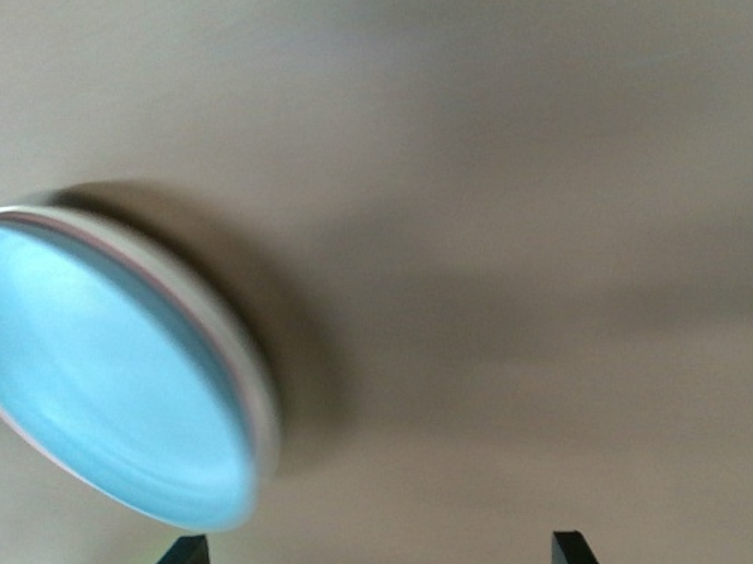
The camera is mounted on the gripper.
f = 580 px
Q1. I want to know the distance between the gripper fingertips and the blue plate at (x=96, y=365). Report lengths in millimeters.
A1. Close to 231 millimeters.

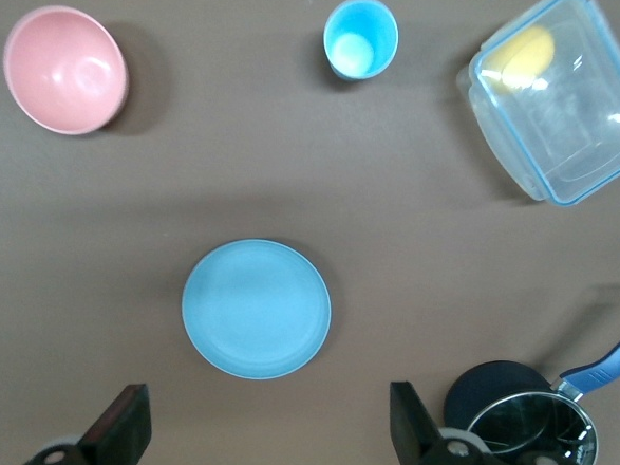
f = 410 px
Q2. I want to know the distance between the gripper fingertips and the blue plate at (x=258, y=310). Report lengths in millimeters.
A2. Close to 408 millimeters.

